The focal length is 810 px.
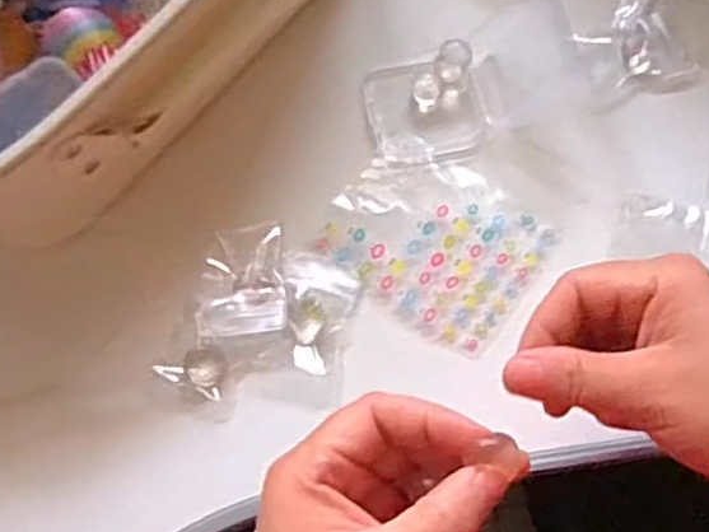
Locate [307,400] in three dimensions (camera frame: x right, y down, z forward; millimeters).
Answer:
(-20, 60, 372)

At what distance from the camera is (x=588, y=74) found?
407mm

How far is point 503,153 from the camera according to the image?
39.8 cm

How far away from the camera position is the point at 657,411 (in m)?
0.268

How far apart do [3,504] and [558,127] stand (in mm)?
306

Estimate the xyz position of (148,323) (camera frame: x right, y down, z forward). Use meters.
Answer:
(-0.093, 0.026, 0.387)

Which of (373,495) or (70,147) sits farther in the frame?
(70,147)

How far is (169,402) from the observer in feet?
1.237

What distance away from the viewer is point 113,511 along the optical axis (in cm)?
36.6

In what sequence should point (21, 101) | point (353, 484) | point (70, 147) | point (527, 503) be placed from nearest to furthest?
1. point (353, 484)
2. point (70, 147)
3. point (21, 101)
4. point (527, 503)

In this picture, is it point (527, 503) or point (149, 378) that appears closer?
point (149, 378)

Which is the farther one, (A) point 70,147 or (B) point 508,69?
(B) point 508,69

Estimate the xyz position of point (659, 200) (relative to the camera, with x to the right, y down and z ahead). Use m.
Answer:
(0.150, -0.032, 0.384)

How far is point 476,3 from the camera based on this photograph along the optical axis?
420mm

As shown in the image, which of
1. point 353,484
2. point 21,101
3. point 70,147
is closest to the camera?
point 353,484

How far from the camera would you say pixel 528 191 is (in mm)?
392

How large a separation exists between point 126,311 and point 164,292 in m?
0.019

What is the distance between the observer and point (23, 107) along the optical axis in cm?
40.0

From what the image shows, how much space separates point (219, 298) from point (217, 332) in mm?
17

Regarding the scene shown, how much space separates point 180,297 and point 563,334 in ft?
0.602

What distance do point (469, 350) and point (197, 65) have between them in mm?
178

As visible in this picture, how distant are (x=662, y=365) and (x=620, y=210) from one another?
0.135 m

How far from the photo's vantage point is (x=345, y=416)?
281 millimetres
